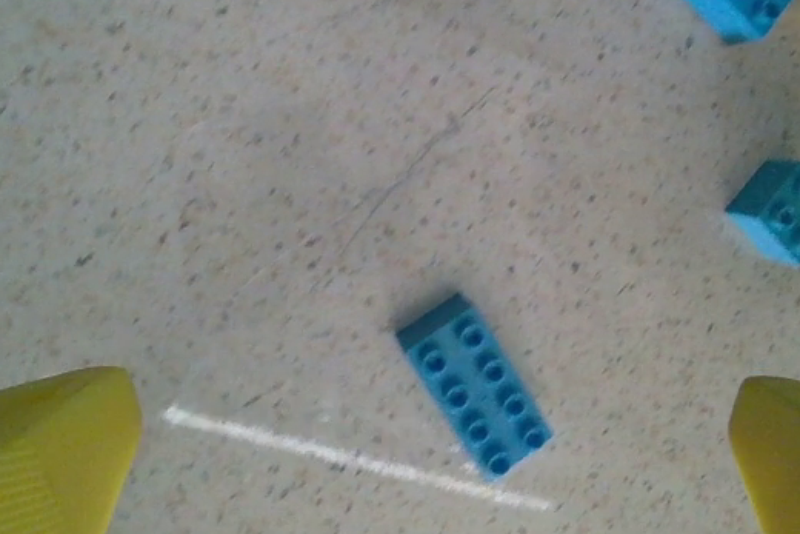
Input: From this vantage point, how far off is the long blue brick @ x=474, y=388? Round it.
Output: 0.22 meters
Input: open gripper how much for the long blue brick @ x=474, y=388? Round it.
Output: 0.03 meters
